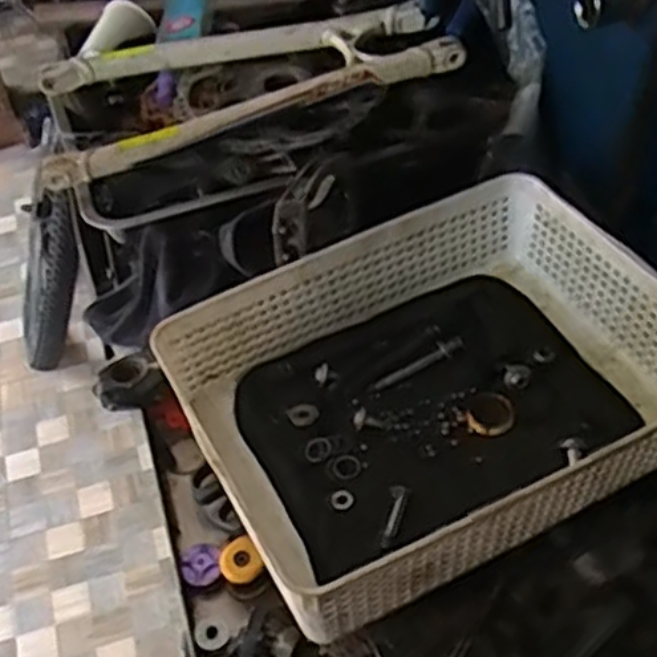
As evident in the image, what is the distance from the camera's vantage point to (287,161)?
748mm

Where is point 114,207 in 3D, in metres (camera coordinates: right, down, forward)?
(-0.185, -0.105, 0.748)

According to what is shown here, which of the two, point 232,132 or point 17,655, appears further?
point 17,655

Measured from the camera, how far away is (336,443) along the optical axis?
0.619 metres

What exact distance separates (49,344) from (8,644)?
56.3cm

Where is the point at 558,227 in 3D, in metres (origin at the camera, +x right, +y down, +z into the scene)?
(0.180, -0.079, 0.689)

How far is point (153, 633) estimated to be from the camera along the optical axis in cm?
146.1

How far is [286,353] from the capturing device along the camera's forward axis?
0.688 meters

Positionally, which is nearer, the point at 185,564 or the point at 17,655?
the point at 185,564

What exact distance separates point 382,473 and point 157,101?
0.460 metres

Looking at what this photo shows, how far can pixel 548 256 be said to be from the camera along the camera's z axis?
70.9cm

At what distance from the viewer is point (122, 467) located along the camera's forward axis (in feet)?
5.778

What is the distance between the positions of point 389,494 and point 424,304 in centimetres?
18.3

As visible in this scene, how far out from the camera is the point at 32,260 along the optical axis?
6.623 feet

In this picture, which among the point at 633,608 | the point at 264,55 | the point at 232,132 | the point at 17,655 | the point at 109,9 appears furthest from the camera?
the point at 17,655

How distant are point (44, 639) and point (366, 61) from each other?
46.18 inches

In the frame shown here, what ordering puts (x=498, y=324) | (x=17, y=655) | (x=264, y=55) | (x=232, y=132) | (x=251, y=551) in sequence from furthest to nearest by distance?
(x=17, y=655), (x=264, y=55), (x=232, y=132), (x=498, y=324), (x=251, y=551)

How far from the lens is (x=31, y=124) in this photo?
91.58 inches

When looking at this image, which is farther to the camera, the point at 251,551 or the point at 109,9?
the point at 109,9

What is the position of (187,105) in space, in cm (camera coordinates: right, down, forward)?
(-13.1, -20.8, 80.8)

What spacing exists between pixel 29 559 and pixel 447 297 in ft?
3.887

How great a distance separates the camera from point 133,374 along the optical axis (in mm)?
696

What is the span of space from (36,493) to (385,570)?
4.452ft
